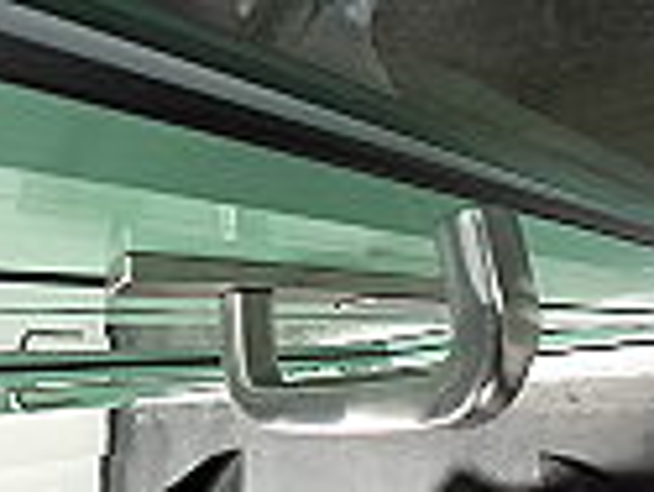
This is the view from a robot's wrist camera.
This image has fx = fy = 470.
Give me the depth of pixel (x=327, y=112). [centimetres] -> Close to 15.9 cm.
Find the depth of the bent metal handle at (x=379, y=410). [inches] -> 4.8 in from the camera.
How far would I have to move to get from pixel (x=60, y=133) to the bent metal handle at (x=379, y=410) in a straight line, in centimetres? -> Close to 10.4 cm.
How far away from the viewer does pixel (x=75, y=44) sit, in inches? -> Depth: 4.6 in.
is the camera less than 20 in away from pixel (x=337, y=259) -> Yes.
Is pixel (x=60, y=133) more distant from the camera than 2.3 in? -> Yes.
